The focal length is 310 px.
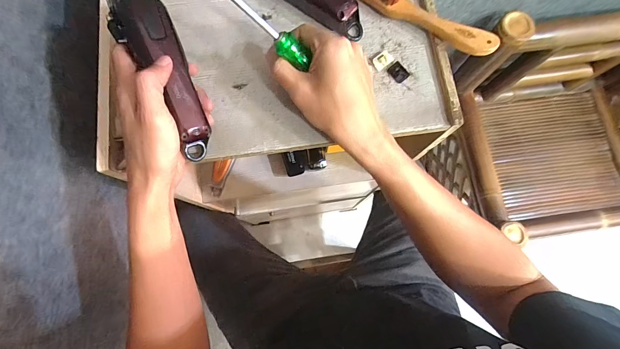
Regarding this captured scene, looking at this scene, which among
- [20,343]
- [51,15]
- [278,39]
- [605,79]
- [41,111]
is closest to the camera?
[278,39]

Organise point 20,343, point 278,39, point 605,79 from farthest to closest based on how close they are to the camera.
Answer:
point 605,79, point 20,343, point 278,39

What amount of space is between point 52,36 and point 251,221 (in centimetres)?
87.2

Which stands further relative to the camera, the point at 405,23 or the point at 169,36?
the point at 405,23

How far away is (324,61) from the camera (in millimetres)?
279

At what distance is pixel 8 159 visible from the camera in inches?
13.01

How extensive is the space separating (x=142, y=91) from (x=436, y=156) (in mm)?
993

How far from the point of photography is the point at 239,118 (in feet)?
1.150

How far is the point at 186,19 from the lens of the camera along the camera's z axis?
1.222 feet

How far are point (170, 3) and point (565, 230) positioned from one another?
3.803ft

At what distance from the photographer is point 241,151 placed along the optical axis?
34.3 centimetres

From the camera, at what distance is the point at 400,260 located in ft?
1.918

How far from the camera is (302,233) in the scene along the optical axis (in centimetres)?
121.5

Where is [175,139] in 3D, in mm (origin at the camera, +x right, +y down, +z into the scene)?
(-125, -33, 286)

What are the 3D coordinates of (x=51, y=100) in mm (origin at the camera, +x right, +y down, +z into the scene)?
(-340, -97, 403)

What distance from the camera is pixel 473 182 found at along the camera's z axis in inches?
33.64

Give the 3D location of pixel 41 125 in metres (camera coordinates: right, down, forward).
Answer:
(-0.332, -0.060, 0.379)

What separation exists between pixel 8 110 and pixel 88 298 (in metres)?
0.253

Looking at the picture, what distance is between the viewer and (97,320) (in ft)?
1.397

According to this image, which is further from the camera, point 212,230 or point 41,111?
point 212,230

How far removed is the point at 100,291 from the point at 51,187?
0.162m

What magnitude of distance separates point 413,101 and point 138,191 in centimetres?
30.4

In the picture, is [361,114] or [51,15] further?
[51,15]
